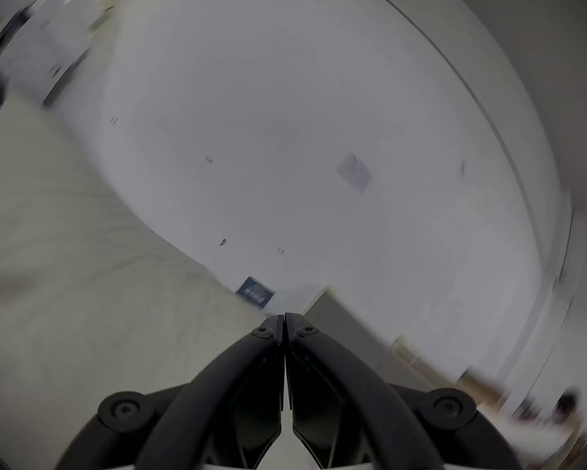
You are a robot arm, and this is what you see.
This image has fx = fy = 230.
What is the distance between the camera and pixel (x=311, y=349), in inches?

3.0 in

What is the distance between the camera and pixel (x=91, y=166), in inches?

33.7 in

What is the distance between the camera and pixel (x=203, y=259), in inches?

44.0 in

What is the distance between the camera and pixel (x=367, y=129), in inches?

49.2 in

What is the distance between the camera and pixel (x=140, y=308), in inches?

18.1 in

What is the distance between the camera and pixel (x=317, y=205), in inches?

48.4 in

